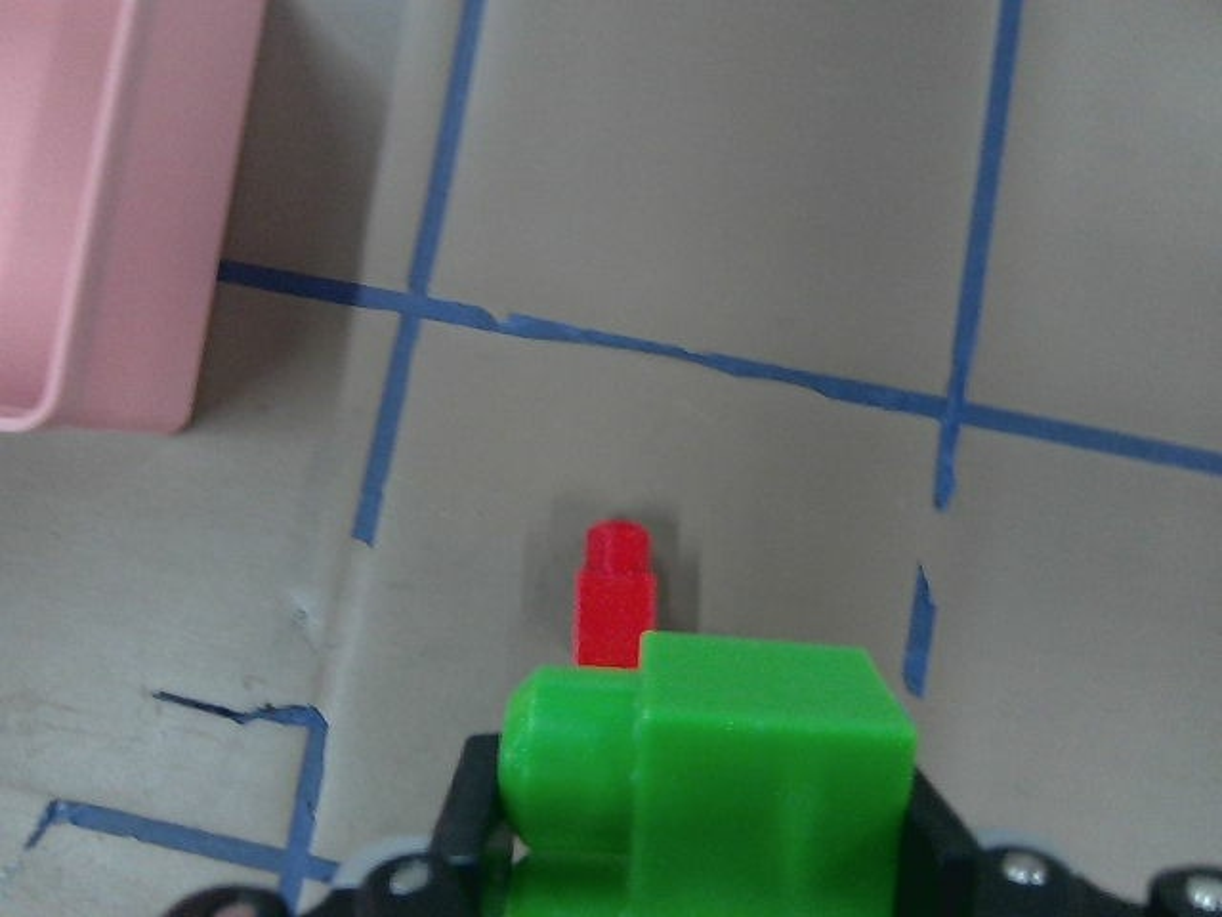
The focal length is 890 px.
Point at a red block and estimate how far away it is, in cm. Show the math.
Position in the image: (617, 583)
Opposite edges: (577, 594), (655, 594)
Apparent size = 655 - 577 = 78 px
Physical size: about 3.0 cm
Depth = focal length * physical size / apparent size = 890 * 3.0 / 78 = 34.2 cm
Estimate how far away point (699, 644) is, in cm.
14.2
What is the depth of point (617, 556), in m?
0.349
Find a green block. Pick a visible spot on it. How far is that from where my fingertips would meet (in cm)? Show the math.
Where the fingertips would meet: pixel (680, 778), depth: about 16.0 cm
Green block: pixel (728, 778), depth: about 12.1 cm
Ahead = object depth - fingertip depth = 12.1 - 16.0 = -3.9 cm
Right of the fingertips: about 0.4 cm
Down from the fingertips: about -1.4 cm
Distance = sqrt(ahead^2 + right^2 + down^2) = sqrt((-3.9)^2 + 0.4^2 + (-1.4)^2) = 4.2 cm
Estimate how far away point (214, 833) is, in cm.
37.0
